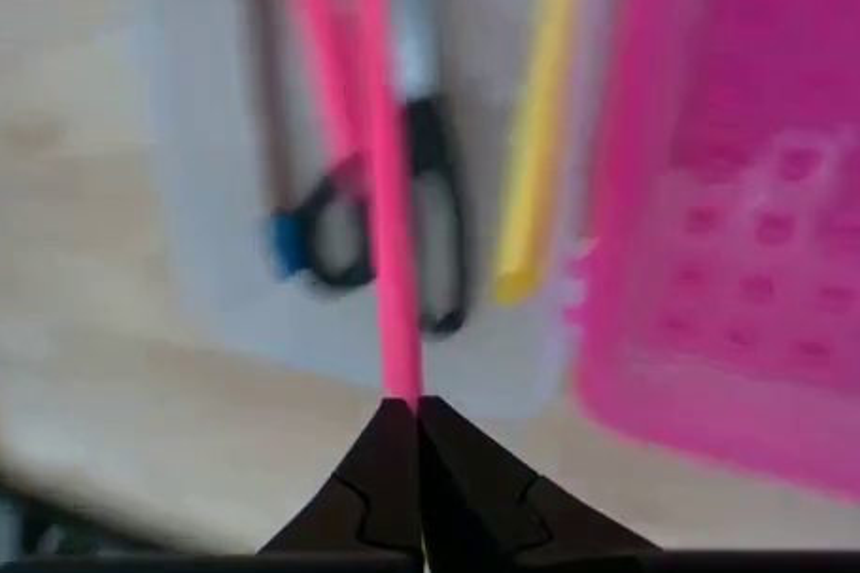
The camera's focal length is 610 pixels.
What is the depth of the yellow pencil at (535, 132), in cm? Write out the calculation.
Real span ~ 1.3 cm
Opposite edges: (513, 130), (560, 136)
Span in pixels = sqrt((560 - 513)**2 + (136 - 130)**2) = 47 px
Distance = focal length * real span / span in pixels = 610 * 1.3 / 47 = 16.9 cm
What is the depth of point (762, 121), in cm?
14.9
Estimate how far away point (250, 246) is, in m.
0.248
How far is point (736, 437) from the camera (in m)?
0.173
